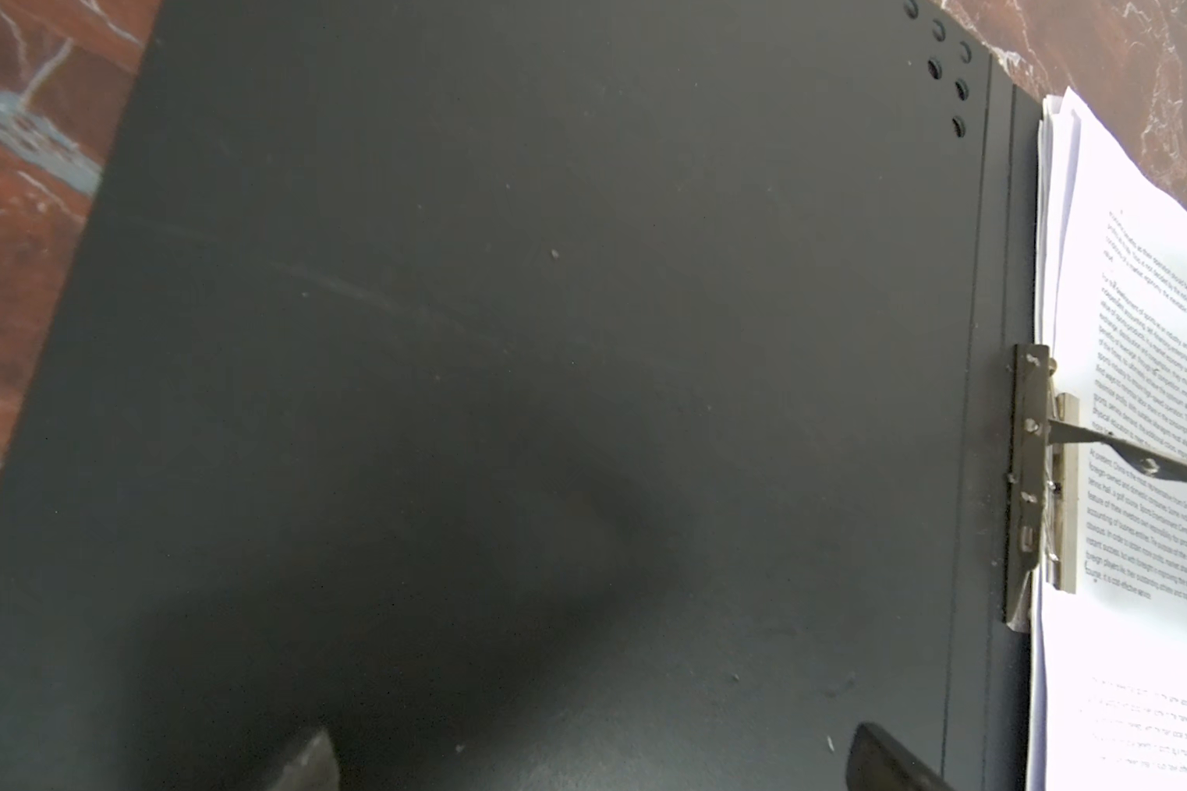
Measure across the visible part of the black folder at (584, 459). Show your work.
Actual span ≈ 26.4 cm
Edges: (7, 459), (1007, 459)
Span in pixels = 1007 − 7 = 1000 px
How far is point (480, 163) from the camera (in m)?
0.12
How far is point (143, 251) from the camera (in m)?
0.09
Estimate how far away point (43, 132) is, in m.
0.09
